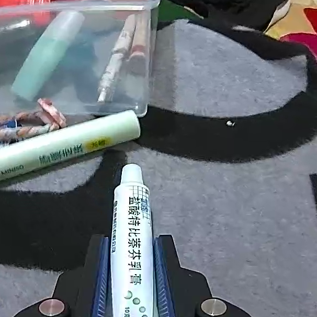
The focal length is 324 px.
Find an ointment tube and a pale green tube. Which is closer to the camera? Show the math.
Ointment tube: at (134, 248), depth: about 11.2 cm
Pale green tube: at (42, 152), depth: about 15.8 cm
Compare the depths: 11.2 < 15.8
Answer: ointment tube
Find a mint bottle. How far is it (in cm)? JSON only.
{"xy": [50, 54], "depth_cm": 16.2}
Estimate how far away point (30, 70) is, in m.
0.17
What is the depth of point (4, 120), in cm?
18.9
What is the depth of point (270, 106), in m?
0.19
